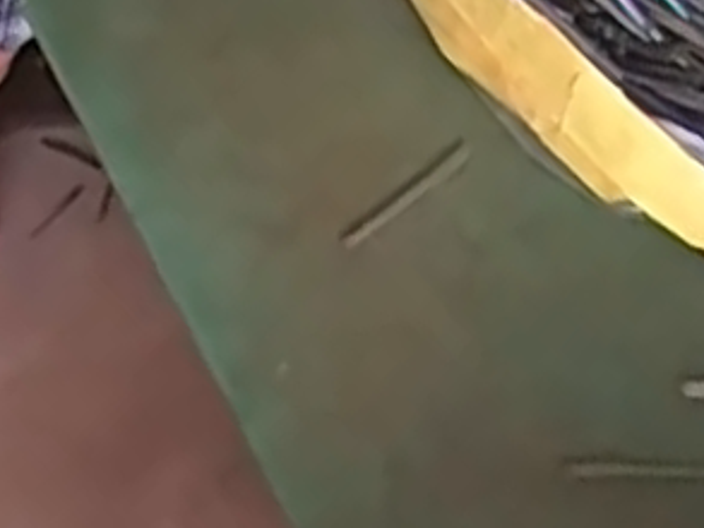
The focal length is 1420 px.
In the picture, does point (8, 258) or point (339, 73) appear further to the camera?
point (8, 258)

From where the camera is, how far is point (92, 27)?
58.4cm

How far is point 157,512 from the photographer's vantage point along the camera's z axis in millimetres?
1098

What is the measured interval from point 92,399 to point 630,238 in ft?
2.196

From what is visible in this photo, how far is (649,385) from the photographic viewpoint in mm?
523

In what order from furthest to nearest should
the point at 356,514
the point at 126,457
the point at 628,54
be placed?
1. the point at 126,457
2. the point at 628,54
3. the point at 356,514

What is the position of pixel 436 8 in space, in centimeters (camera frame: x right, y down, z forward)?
(3.4, -10.4, 57.6)

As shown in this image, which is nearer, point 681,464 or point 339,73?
point 681,464

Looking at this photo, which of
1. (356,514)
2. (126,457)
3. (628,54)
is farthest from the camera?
(126,457)

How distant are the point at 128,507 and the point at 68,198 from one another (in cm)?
28.4

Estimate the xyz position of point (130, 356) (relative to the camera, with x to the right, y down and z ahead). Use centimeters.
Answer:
(-17.8, 7.4, 114.2)

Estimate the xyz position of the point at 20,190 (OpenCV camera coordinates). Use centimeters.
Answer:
(-28.6, -6.3, 122.4)

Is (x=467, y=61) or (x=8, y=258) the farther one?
(x=8, y=258)

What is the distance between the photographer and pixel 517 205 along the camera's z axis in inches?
22.05

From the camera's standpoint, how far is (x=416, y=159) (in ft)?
1.860

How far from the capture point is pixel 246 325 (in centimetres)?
52.3

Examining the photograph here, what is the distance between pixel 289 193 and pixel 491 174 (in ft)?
0.267

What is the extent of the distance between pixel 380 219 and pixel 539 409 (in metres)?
0.097

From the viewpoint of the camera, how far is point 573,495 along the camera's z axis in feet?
1.649

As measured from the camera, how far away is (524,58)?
0.554m

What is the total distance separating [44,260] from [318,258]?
69.8 centimetres

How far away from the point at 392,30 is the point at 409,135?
5.3 cm

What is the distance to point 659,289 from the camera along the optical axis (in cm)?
54.3
